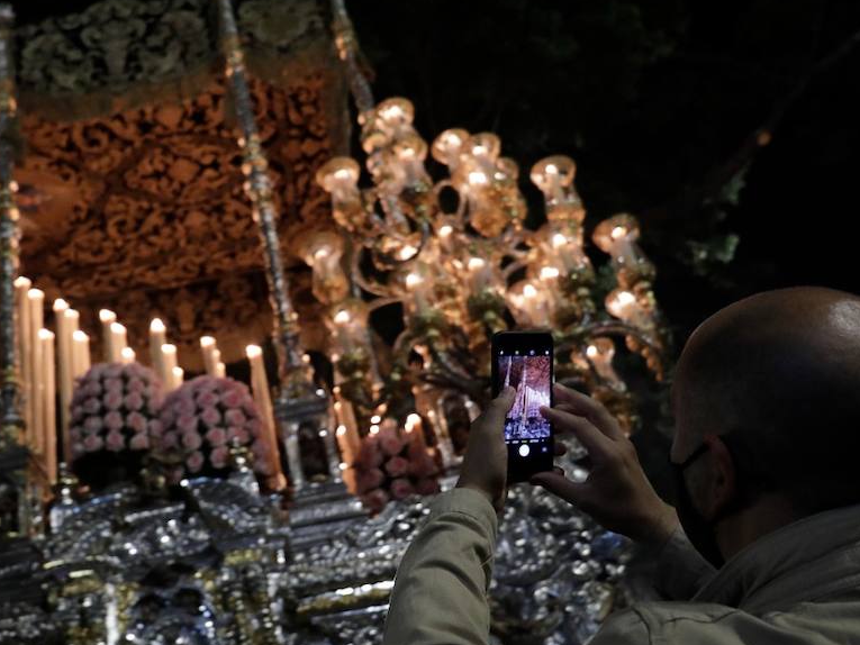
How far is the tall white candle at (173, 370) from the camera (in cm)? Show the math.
Opposite edges: (169, 343), (172, 390)
True size ≈ 25.9 cm
Size in pixels = √((172 - 169)² + (390 - 343)²) = 47 px
Focal length ≈ 1090 px
Depth = focal length × true size / size in pixels = 1090 × 25.9 / 47 = 600.7 cm
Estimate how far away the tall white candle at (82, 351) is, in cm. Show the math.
Opposite edges: (77, 329), (79, 379)
True size ≈ 28.4 cm
Size in pixels = √((79 - 77)² + (379 - 329)²) = 50 px
Depth = focal length × true size / size in pixels = 1090 × 28.4 / 50 = 619.1 cm
